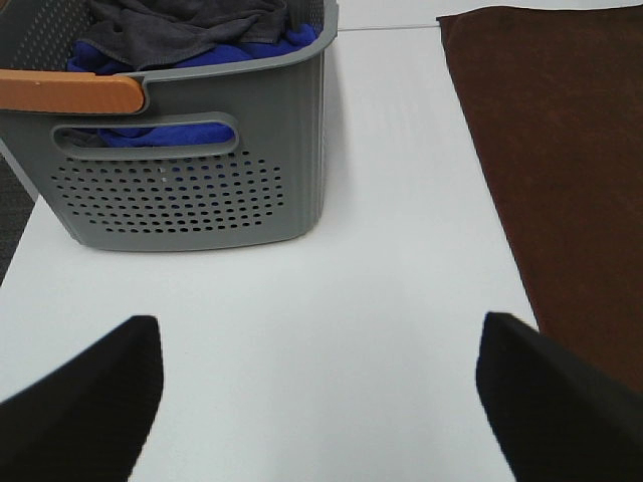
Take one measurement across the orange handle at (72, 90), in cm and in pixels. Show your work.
Physical size: about 2.6 cm
Edge pixels: (71, 114), (73, 73)
Apparent size = sqrt((73 - 71)^2 + (114 - 73)^2) = 41 px
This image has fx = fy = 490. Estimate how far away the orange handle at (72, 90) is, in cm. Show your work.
Distance = focal length * physical size / apparent size = 490 * 2.6 / 41 = 31.1 cm
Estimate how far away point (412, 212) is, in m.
0.470
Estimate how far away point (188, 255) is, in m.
0.443
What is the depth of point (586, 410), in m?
0.078
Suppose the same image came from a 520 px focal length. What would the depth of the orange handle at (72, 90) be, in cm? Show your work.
Distance = focal length * physical size / apparent size = 520 * 2.6 / 41 = 33.0 cm
